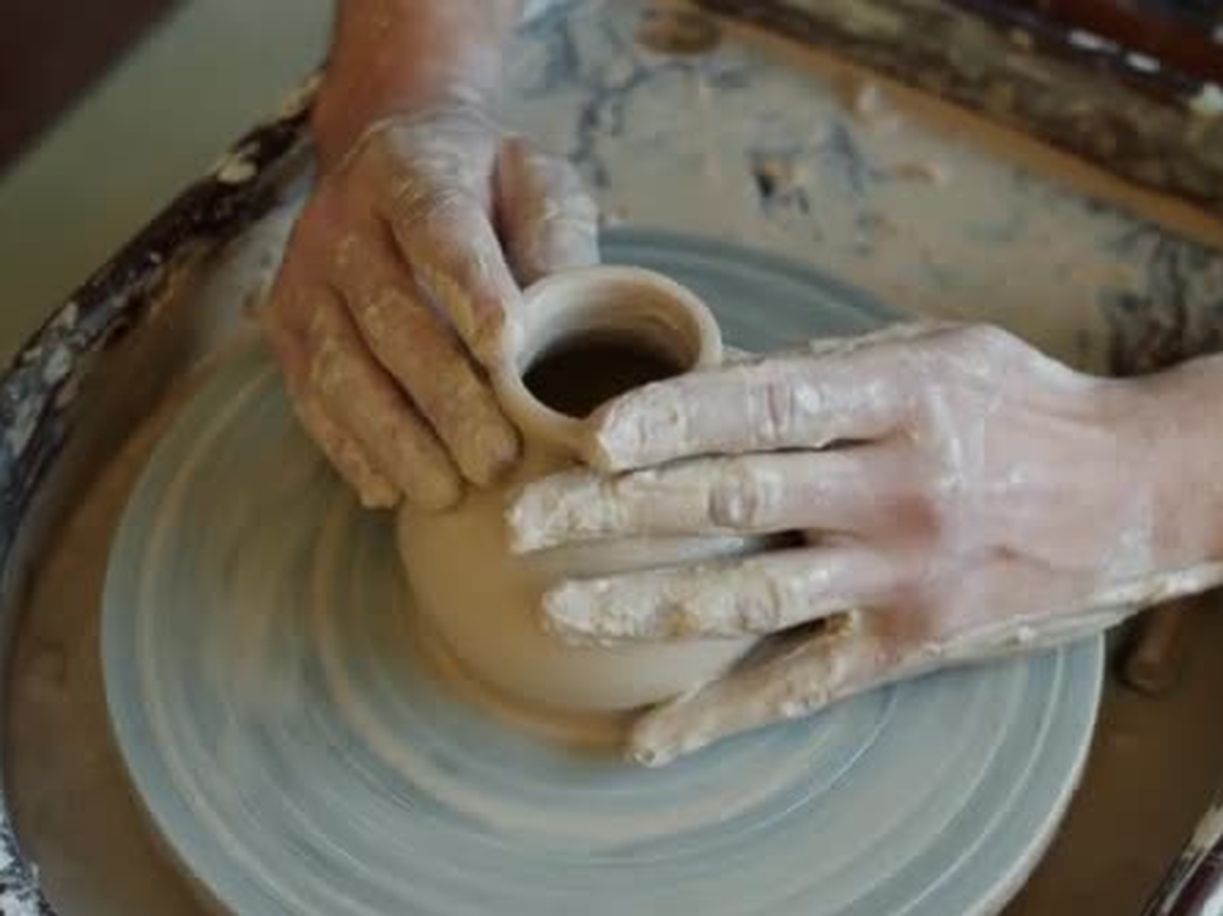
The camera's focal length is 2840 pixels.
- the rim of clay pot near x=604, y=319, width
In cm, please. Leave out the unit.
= 6.1
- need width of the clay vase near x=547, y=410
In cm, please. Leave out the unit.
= 12.4
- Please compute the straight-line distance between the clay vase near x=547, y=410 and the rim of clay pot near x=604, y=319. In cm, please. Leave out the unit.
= 4.7
